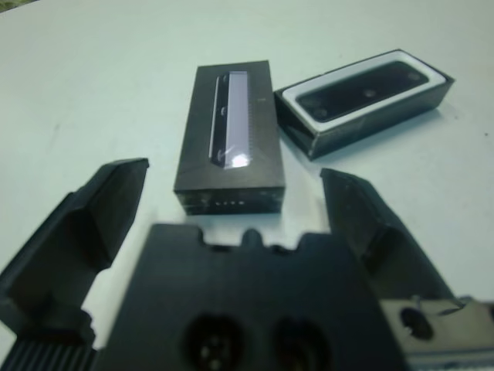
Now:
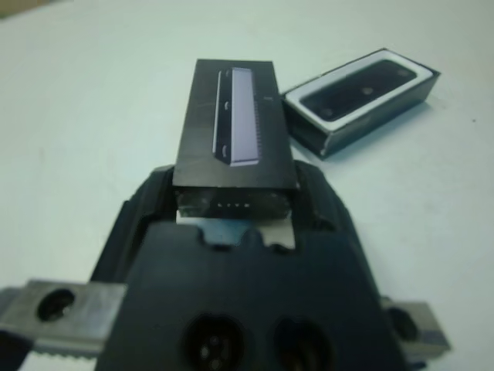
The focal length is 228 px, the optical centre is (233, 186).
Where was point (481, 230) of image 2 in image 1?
[460, 251]
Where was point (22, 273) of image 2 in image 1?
[26, 234]
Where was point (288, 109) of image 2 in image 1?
[282, 106]
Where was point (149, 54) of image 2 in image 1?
[168, 40]
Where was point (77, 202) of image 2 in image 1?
[80, 177]
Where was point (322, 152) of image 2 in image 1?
[310, 153]
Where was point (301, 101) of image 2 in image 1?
[297, 99]
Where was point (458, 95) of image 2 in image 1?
[475, 105]
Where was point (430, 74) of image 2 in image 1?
[442, 80]
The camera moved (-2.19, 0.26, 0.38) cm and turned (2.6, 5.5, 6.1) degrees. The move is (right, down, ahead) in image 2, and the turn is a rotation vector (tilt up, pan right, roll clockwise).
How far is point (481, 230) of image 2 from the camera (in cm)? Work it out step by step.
Match in image 1: (460, 251)
Lens distortion: too large to triangulate
Depth by eye ≈ 10.2 cm
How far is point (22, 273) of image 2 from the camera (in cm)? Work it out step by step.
Match in image 1: (26, 234)
Lens distortion: small
With the camera's turn undone = (26, 234) rotated by (-2.6, -5.5, -6.1) degrees = (-13, 276)
Shift in x = -13 - 22 = -35 px
Pixels from centre = -13 - 233 = -246 px
Depth = (focal length * move right - pixels from centre * move ahead) / shift = (228 * (-2.19) - (-246) * 0.38) / (-35) = (-499.32 - (-93.48)) / (-35) = -405.84 / (-35) = 11.6 cm
